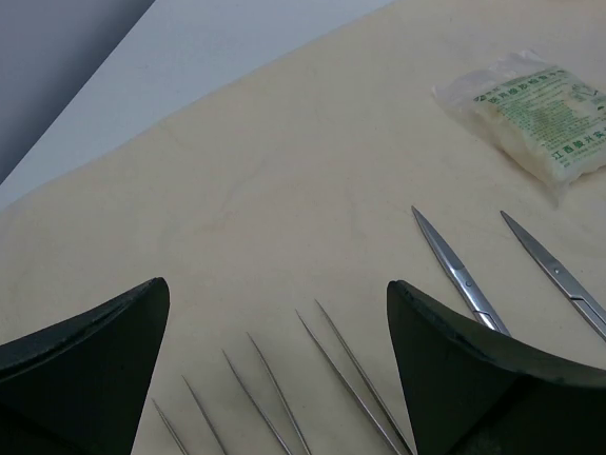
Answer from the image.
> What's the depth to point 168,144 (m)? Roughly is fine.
0.30
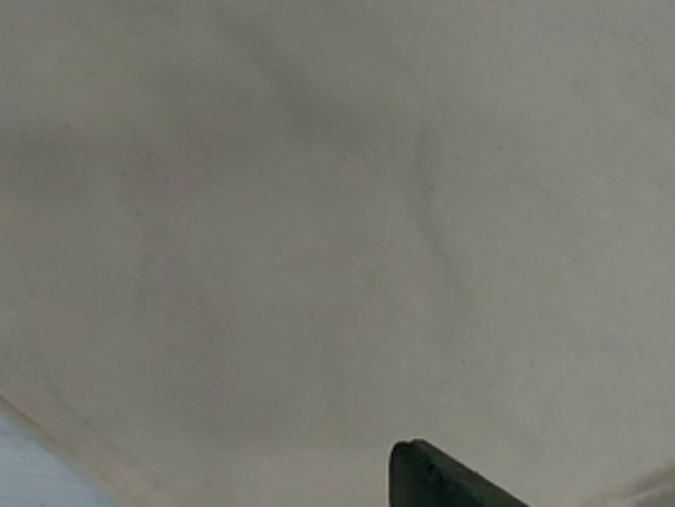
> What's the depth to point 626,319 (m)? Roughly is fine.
0.27
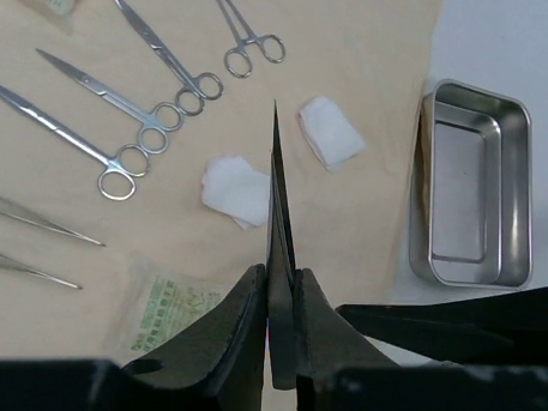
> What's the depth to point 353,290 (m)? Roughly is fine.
0.50
